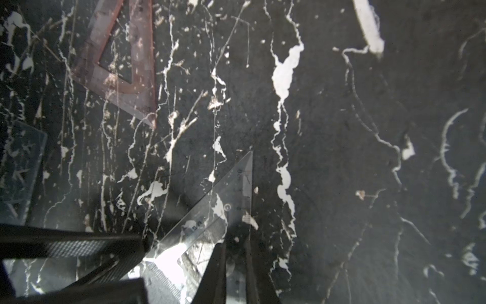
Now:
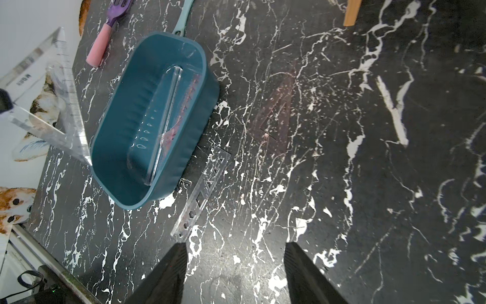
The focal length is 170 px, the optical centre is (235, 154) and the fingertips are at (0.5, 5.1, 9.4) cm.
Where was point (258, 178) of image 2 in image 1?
[111, 176]
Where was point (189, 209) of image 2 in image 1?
out of view
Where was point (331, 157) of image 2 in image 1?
[246, 103]
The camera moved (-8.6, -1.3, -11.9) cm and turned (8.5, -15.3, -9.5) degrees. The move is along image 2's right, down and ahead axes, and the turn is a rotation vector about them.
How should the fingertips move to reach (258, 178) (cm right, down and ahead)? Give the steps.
Match in image 1: (111, 176)
Lens distortion: small
Corrected for the turn = (111, 176) rotated by (-8.5, 15.3, 9.5) degrees = (165, 182)
Shift in x = 165 − 258 = -93 px
Pixels from centre = 165 − 235 = -70 px
Depth = (focal length × move right − pixels from centre × move ahead) / shift = (170 × (-8.6) − (-70) × (-11.9)) / (-93) = (-1462 − 833) / (-93) = -2295 / (-93) = 24.7 cm
Right of the camera ≈ 3.3 cm
Down from the camera ≈ 3.3 cm
From the fingertips = (right, down, depth) − fingertips = (3.3, 3.3, 24.7) − (0.5, 5.1, 9.4) = (2.8, -1.8, 15.3) cm
If I closed now, would that point be between the fingertips? no
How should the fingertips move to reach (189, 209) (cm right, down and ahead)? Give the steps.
Match in image 1: out of view, so can't triangulate
Estimated depth ≈ 28.1 cm
Right of the camera ≈ -7.6 cm
Down from the camera ≈ 8.5 cm
From the fingertips = (right, down, depth) − fingertips = (-7.6, 8.5, 28.1) − (0.5, 5.1, 9.4) = (-8.1, 3.4, 18.7) cm
If I closed now, would that point be between the fingertips? no
